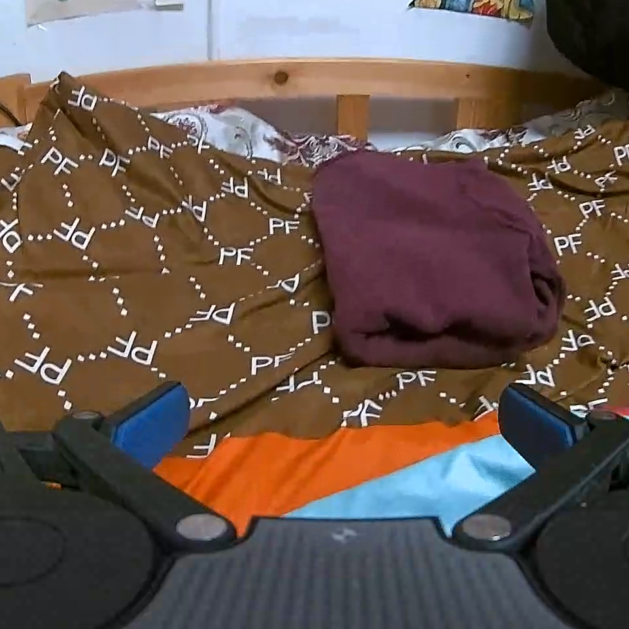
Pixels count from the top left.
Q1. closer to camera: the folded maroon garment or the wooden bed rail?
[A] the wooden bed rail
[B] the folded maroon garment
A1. [B] the folded maroon garment

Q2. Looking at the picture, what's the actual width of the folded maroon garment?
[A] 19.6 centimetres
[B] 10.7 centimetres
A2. [A] 19.6 centimetres

